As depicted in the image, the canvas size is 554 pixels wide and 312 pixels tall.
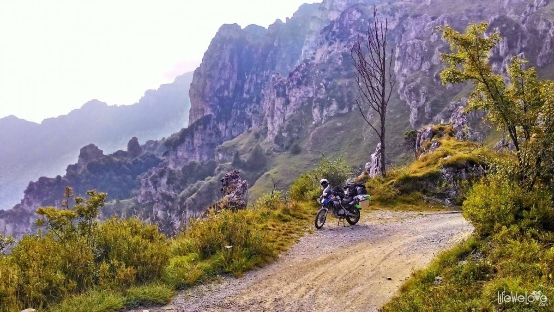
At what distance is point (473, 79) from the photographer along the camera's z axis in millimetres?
9312

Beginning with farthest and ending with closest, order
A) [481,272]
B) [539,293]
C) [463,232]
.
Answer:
[463,232]
[481,272]
[539,293]

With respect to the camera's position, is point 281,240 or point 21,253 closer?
point 21,253

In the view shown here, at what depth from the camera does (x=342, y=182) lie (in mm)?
25828

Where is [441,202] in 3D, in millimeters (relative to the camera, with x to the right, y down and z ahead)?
(9561, 2709, 16766)

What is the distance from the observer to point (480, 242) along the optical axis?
672 centimetres

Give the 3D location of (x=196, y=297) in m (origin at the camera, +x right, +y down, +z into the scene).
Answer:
(-1.92, 3.40, 6.92)

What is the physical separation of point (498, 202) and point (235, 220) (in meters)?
7.28

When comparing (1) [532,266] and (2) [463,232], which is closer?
(1) [532,266]

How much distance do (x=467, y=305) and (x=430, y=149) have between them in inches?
943

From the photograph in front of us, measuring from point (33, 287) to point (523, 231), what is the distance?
1012 centimetres

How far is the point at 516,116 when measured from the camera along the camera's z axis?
8.05m

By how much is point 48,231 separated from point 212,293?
4629 millimetres

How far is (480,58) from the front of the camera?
364 inches

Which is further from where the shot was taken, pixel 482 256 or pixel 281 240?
pixel 281 240

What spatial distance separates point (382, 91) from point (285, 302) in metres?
17.1

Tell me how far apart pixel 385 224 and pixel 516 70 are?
7.49m

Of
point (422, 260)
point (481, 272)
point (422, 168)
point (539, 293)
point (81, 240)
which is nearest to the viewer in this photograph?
point (539, 293)

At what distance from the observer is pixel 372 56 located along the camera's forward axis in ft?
68.4

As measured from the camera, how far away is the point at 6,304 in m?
5.38

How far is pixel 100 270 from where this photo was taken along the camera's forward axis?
6.59m

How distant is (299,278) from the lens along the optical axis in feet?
26.1

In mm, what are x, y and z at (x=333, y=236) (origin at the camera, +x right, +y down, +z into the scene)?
(2212, 3186, 11383)
